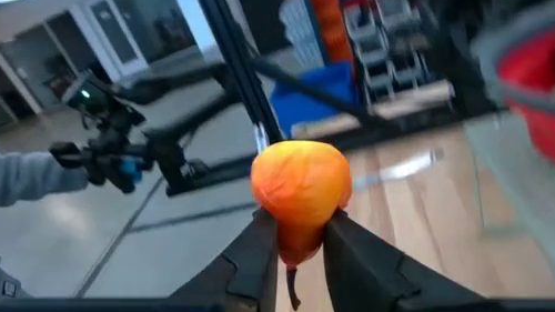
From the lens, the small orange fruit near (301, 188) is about 3.7 in away.
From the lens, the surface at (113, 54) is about 217.2 in away.
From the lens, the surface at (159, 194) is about 111.4 in away.
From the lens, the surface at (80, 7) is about 202.8 in away.
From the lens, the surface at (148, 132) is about 28.0 in away.
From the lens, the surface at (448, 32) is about 18.4 in away.
